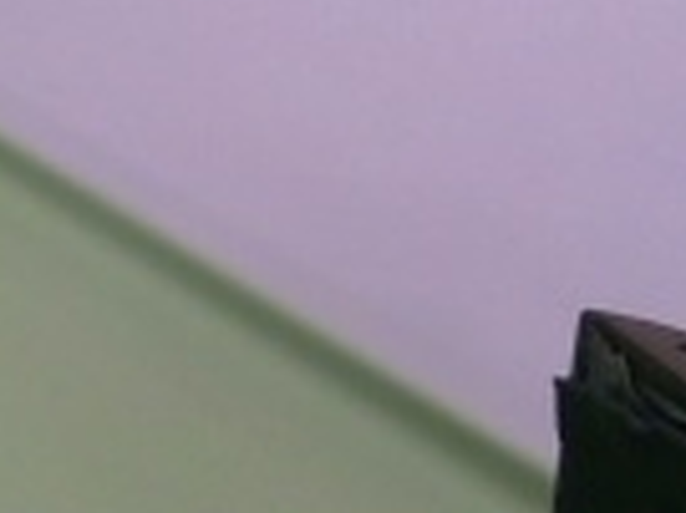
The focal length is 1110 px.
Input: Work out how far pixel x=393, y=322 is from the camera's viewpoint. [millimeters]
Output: 297 millimeters.
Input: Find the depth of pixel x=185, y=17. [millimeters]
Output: 374 millimeters.
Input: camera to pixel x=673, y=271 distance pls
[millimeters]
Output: 310 millimeters.
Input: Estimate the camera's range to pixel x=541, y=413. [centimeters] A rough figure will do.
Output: 28 centimeters.
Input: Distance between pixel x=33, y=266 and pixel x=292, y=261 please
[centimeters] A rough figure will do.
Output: 7 centimeters.
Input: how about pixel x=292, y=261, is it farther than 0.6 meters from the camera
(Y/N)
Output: N.
